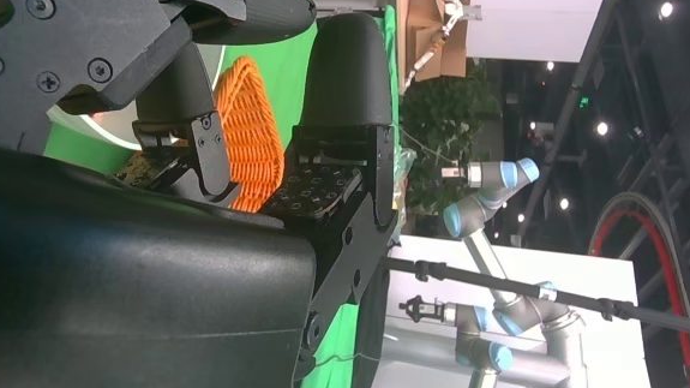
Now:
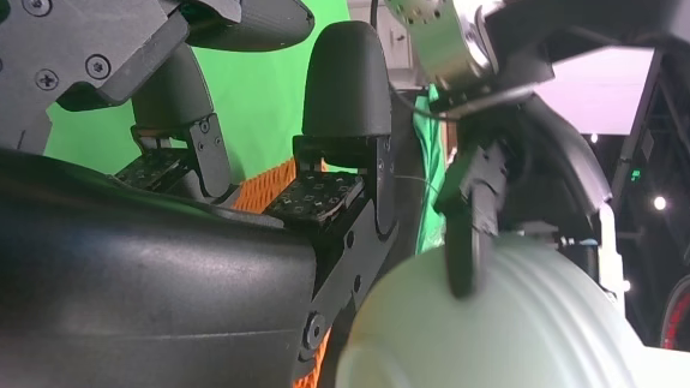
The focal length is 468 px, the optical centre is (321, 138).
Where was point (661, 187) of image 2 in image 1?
[606, 114]
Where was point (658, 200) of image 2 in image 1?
[601, 125]
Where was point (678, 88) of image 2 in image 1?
[632, 18]
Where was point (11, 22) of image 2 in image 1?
on the gripper
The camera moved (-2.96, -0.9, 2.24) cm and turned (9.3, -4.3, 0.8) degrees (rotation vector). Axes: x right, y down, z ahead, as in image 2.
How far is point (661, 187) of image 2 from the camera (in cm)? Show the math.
In image 1: (606, 114)
Lens distortion: small
Corrected for the turn = (606, 114) rotated by (-9.3, 4.3, -0.8) degrees = (658, 186)
Shift in x = 658 − 661 = -3 px, too small to triangulate
Depth ≈ 402.7 cm
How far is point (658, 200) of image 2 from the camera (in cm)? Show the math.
In image 1: (601, 125)
Lens distortion: small
Corrected for the turn = (601, 125) rotated by (-9.3, 4.3, -0.8) degrees = (654, 198)
Shift in x = 654 − 658 = -4 px, too small to triangulate
Depth ≈ 407.1 cm
